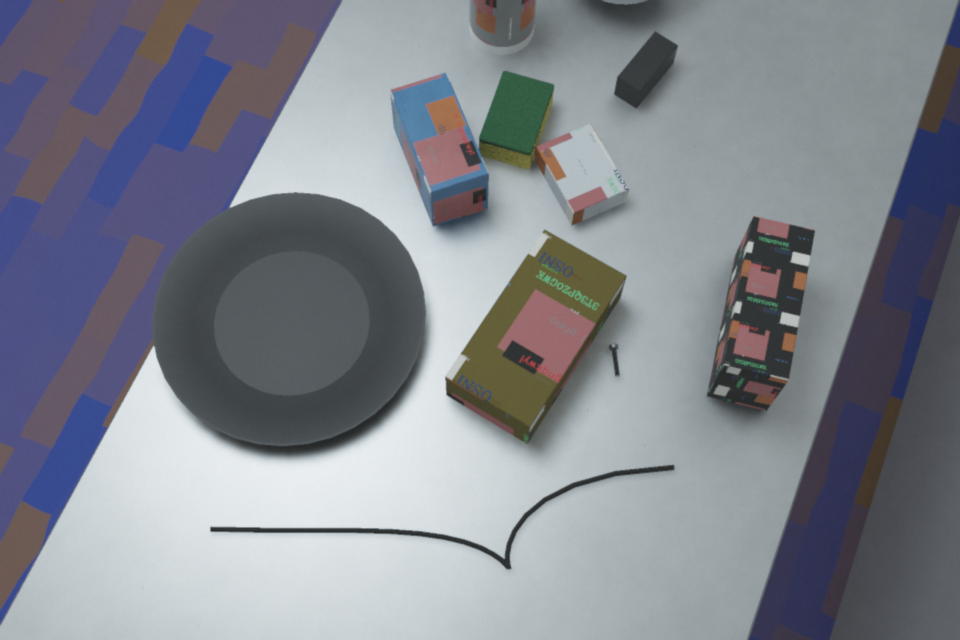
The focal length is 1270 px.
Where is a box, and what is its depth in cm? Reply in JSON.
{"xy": [534, 336], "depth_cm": 118.2}
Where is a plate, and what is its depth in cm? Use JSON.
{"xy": [288, 319], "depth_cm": 124.3}
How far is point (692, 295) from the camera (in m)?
1.261
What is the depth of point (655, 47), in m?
1.325
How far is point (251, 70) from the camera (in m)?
2.147
